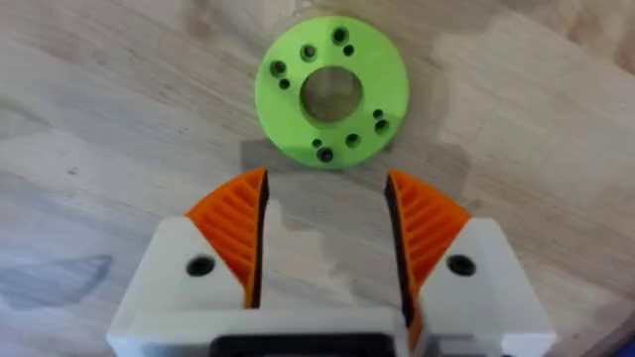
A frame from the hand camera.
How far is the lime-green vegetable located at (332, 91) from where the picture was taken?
Around 0.229 metres.
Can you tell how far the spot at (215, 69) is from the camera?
Around 0.223 metres.
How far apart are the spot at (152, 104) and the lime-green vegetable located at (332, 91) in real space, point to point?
Around 0.116 metres.
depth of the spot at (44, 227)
Around 0.269 metres.
